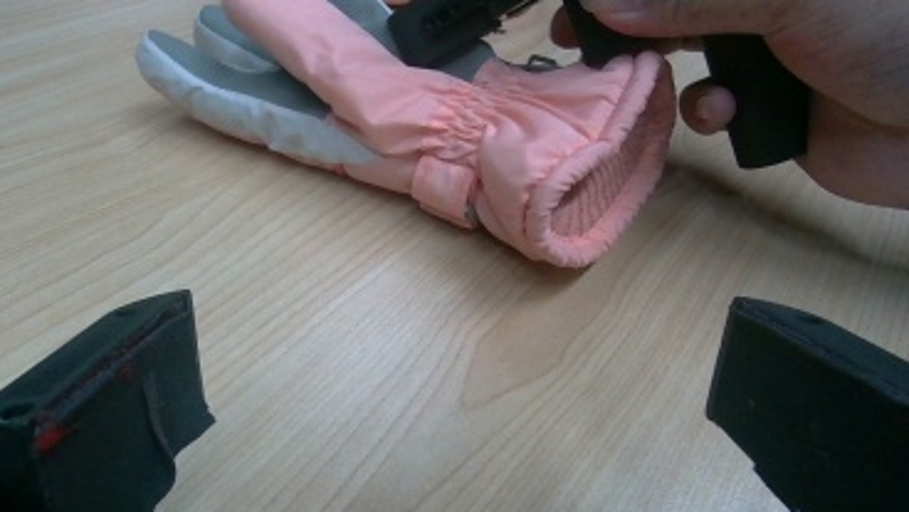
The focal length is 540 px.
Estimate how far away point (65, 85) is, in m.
0.262
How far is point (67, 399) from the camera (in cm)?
6.2
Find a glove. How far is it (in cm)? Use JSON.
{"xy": [522, 152], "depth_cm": 16.2}
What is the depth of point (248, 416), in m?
0.141
